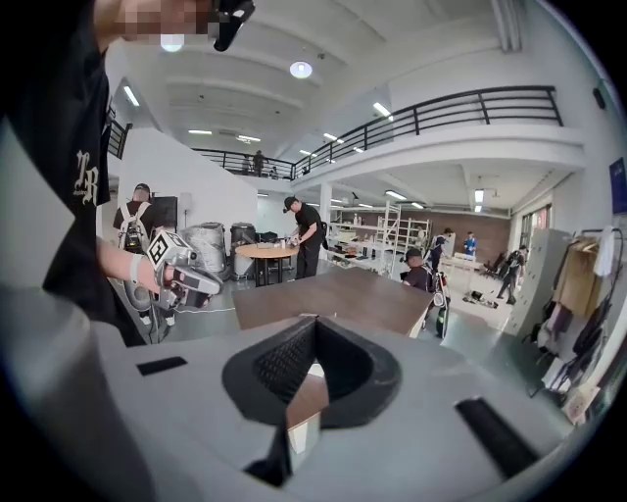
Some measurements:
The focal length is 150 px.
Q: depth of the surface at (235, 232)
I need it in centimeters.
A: Approximately 332.7 centimeters.
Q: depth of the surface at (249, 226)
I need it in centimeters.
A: Approximately 346.9 centimeters.
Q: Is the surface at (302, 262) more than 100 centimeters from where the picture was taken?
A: Yes.
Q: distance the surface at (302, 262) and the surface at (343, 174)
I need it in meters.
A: Approximately 2.485 meters.
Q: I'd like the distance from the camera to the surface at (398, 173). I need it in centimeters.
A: Approximately 270.5 centimeters.
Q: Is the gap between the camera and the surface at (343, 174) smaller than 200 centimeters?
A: No.
